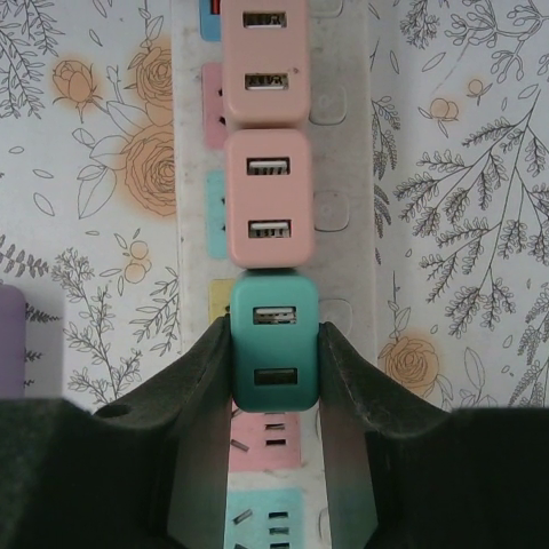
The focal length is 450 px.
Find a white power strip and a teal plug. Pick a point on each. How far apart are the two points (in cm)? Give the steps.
White power strip: pixel (343, 172), depth ≈ 17.6 cm
Teal plug: pixel (272, 309), depth ≈ 12.9 cm
Gap in the image plane ≈ 5.7 cm
Depth gap = 17.6 - 12.9 = 4.7 cm
Distance = √(gap in the image plane² + depth gap²) = √(5.7² + 4.7²) = 7.4 cm
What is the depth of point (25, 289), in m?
0.199
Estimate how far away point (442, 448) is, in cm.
3.7
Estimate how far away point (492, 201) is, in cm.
21.2
